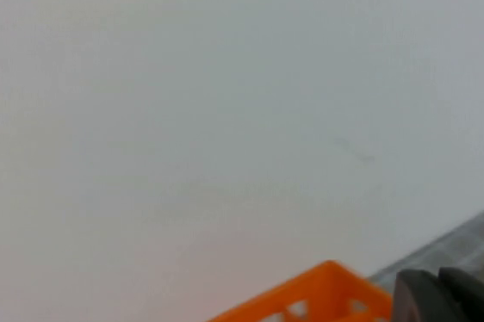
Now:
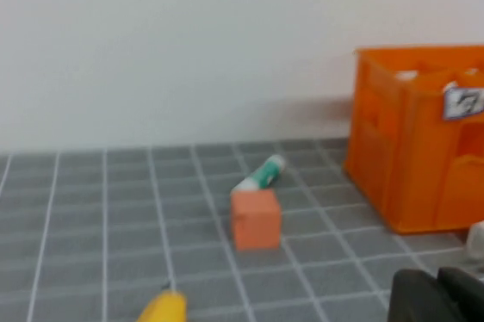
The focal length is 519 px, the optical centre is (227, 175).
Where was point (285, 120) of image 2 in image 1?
out of view
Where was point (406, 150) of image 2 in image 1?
out of view
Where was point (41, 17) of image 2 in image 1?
out of view
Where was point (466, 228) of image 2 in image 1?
out of view
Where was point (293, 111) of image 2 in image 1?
out of view
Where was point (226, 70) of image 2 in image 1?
out of view
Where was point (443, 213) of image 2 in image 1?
out of view
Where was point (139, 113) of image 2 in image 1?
out of view
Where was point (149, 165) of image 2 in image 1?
out of view
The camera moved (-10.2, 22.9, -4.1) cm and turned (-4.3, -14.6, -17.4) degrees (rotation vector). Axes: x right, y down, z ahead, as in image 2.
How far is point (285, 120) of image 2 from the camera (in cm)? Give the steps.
In image 1: out of view, so can't triangulate
Depth by eye ≈ 62.8 cm
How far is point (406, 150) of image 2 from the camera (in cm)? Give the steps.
In image 1: out of view, so can't triangulate
Depth by eye ≈ 41.9 cm
